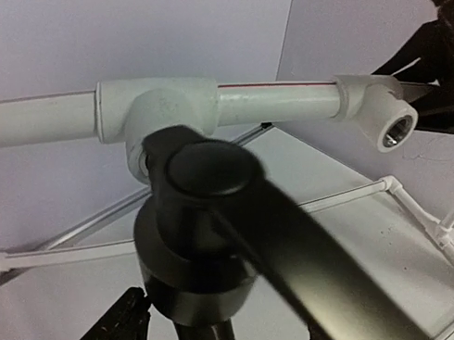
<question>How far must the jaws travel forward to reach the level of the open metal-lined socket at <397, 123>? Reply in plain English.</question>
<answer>Only counting the approach direction, the open metal-lined socket at <397, 123> is forward of the fingertip plane by 117 mm.</answer>
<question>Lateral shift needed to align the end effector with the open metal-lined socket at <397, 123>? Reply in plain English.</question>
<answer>The TCP must translate sideways to align with the open metal-lined socket at <397, 123>, by 111 mm to the right.</answer>
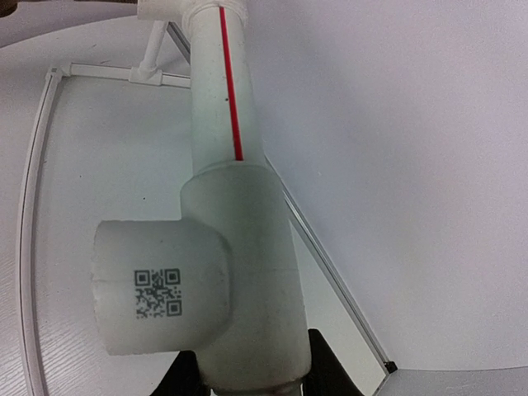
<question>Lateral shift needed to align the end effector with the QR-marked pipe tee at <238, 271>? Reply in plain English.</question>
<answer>The TCP must translate sideways to align with the QR-marked pipe tee at <238, 271>, by 7 mm to the left.</answer>
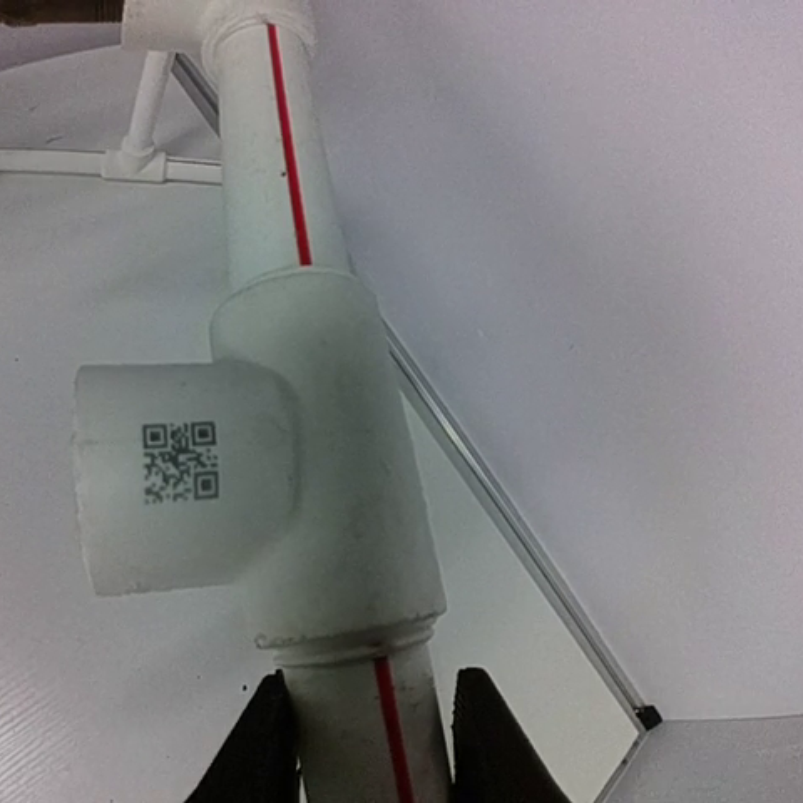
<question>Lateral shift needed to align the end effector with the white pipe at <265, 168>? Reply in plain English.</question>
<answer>The TCP must translate sideways to align with the white pipe at <265, 168>, by 26 mm to the left.</answer>
